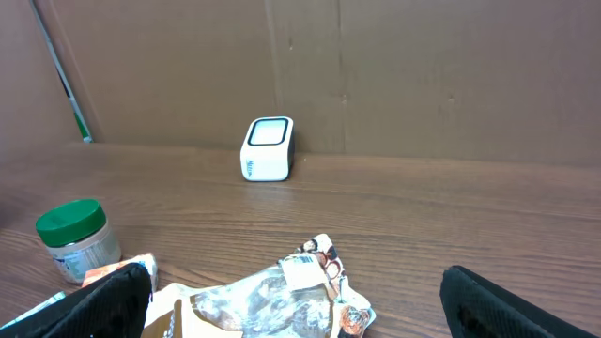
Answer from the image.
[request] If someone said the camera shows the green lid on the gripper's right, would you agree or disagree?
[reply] disagree
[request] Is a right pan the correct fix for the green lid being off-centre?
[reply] no
